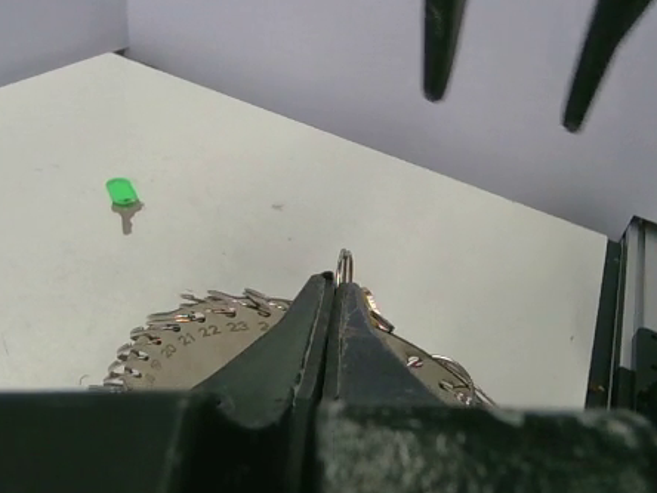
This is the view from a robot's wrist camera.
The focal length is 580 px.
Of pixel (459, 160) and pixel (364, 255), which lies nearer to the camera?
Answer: pixel (364, 255)
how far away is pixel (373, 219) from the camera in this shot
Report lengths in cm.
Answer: 58.9
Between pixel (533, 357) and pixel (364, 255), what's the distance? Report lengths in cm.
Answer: 17.2
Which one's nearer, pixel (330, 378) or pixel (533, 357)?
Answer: pixel (330, 378)
